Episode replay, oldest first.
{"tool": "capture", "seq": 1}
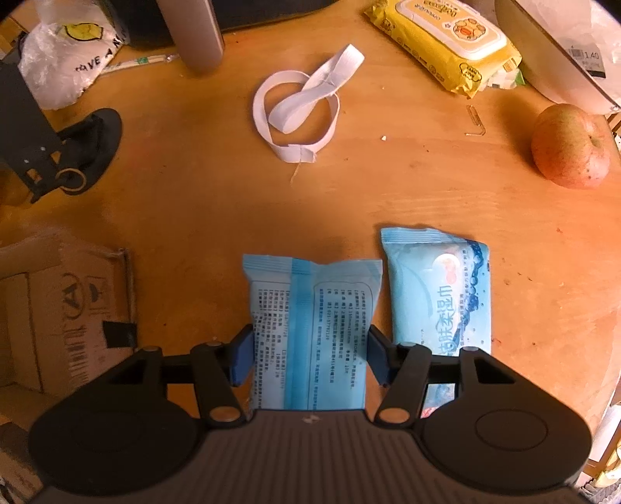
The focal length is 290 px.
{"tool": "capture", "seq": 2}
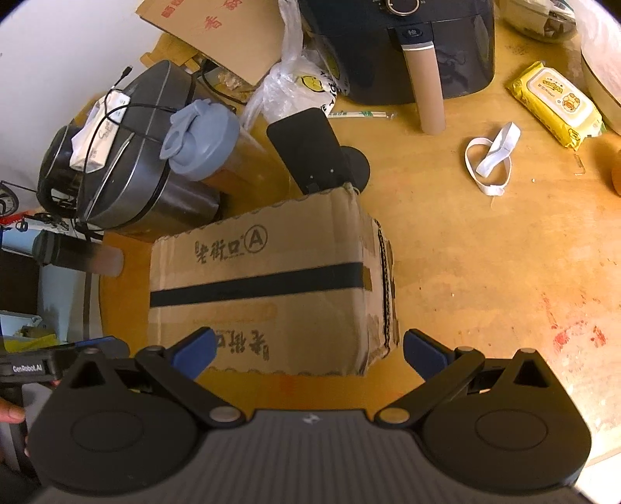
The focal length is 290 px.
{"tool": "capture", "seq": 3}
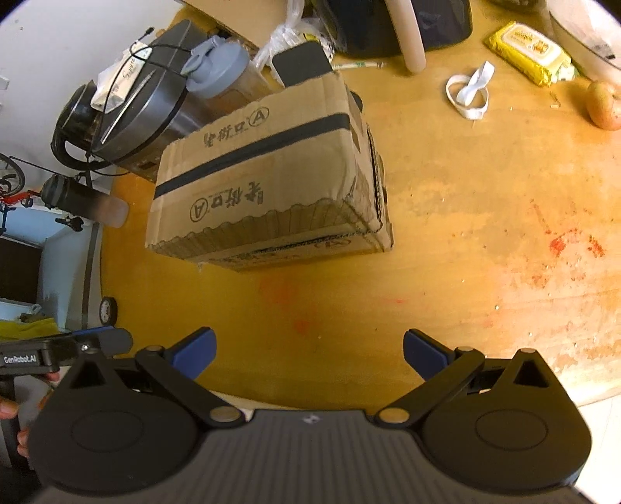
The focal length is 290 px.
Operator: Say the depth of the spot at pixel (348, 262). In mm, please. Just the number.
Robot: 344
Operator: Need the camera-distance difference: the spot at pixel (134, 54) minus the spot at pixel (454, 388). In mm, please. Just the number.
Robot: 211
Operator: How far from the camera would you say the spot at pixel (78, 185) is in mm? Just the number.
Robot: 466
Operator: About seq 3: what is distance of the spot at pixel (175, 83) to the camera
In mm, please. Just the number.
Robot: 313
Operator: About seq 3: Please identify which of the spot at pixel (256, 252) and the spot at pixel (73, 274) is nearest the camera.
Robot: spot at pixel (256, 252)
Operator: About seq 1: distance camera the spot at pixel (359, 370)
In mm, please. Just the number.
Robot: 127
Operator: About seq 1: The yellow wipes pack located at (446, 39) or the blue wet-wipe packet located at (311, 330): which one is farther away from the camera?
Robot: yellow wipes pack
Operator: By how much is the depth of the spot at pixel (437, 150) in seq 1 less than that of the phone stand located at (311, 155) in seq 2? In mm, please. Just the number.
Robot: 107
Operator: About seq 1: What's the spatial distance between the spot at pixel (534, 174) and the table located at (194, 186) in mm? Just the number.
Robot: 282
